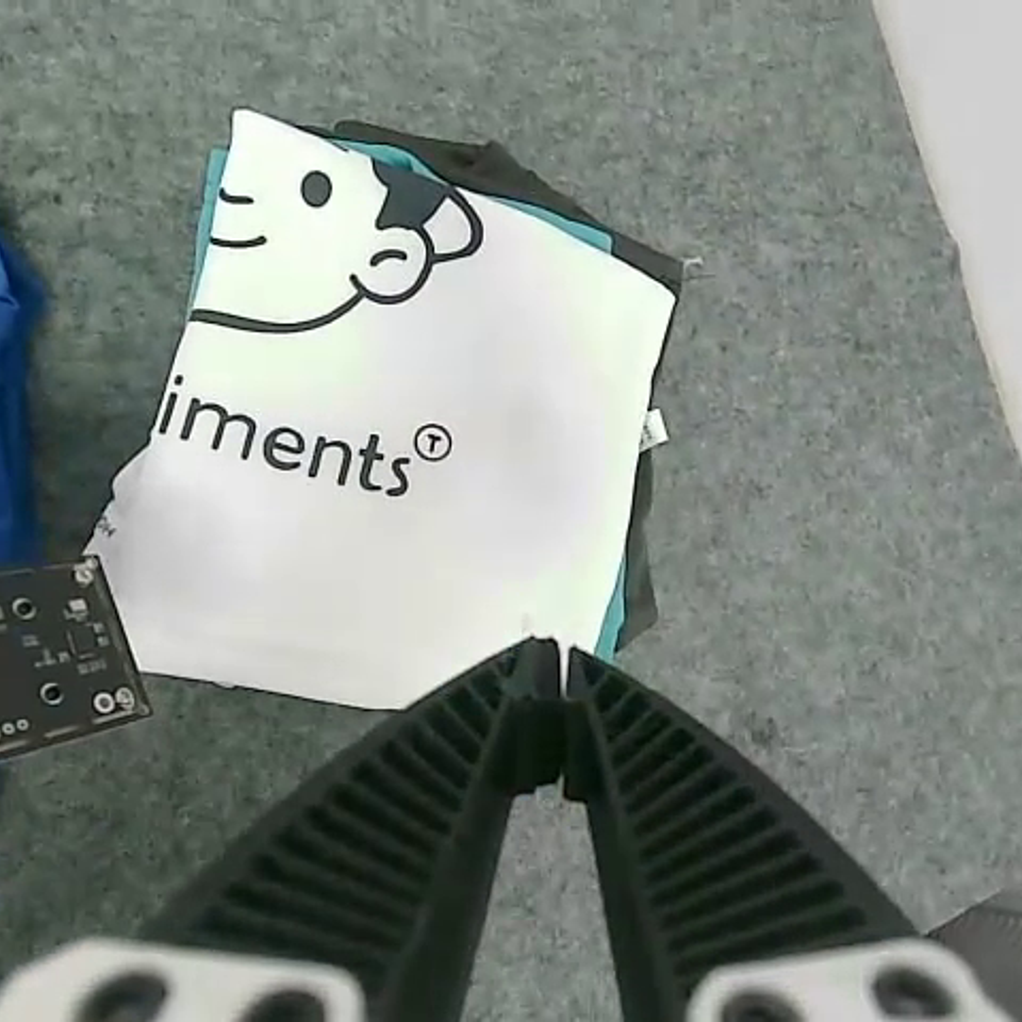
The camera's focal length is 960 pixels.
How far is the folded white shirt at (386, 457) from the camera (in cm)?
29.9
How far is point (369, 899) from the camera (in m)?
0.085
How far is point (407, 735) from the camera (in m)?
0.109
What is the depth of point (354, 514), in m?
0.291
